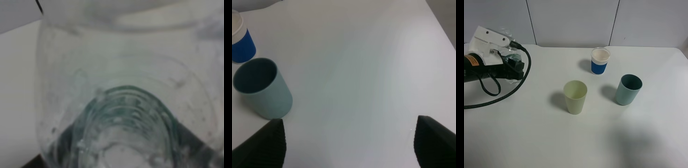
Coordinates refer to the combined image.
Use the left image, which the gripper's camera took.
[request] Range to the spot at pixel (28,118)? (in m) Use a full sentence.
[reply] The camera is separated from the spot at pixel (28,118) by 0.235 meters.
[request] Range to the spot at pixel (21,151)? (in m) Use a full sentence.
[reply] The camera is separated from the spot at pixel (21,151) by 0.218 meters.
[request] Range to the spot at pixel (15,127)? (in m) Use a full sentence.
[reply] The camera is separated from the spot at pixel (15,127) by 0.230 meters.
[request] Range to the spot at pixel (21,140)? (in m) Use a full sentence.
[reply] The camera is separated from the spot at pixel (21,140) by 0.223 meters.
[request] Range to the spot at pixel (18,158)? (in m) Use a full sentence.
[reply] The camera is separated from the spot at pixel (18,158) by 0.215 meters.
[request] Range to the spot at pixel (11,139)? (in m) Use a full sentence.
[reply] The camera is separated from the spot at pixel (11,139) by 0.224 meters.
